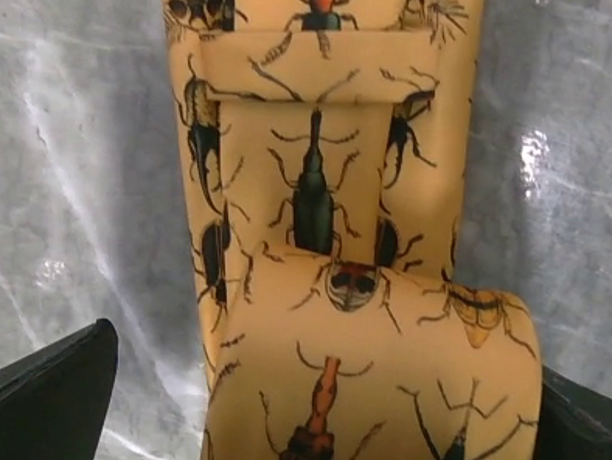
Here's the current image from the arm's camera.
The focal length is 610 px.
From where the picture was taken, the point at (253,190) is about 13.2 cm away.
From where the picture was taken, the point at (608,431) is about 8.4 cm away.
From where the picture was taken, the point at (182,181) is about 14.5 cm away.
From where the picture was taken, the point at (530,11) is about 12.7 cm away.
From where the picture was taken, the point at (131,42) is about 13.7 cm away.
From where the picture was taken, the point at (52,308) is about 16.0 cm away.
